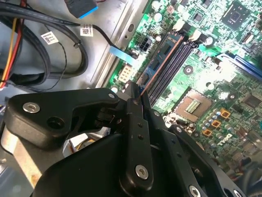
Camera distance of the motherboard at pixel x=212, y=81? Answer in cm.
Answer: 20.7 cm.
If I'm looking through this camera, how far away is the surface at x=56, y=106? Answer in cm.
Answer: 7.7 cm.
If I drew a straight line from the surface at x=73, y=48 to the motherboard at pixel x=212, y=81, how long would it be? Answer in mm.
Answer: 181 mm.
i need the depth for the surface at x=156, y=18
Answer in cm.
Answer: 17.0 cm.
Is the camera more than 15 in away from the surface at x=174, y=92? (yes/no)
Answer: No.
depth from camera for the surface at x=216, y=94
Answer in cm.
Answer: 21.5 cm.
